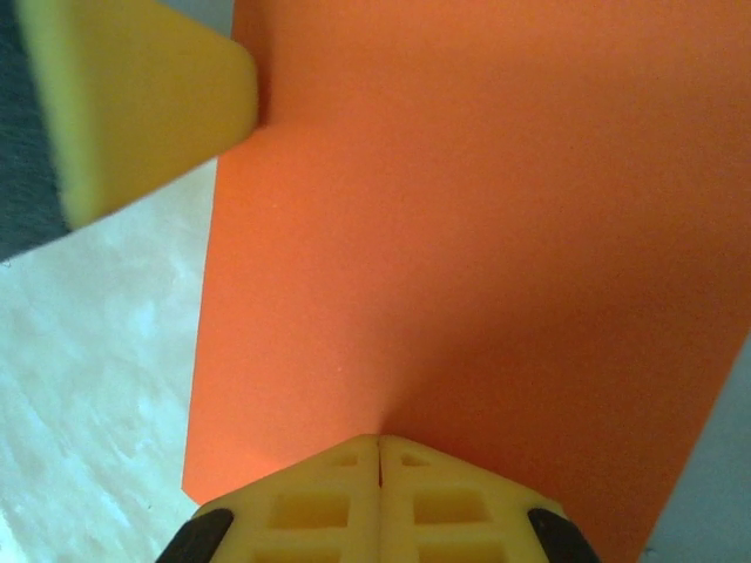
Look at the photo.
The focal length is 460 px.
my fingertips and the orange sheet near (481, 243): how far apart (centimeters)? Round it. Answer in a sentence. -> The orange sheet is located 5 cm from the end effector's fingertips.
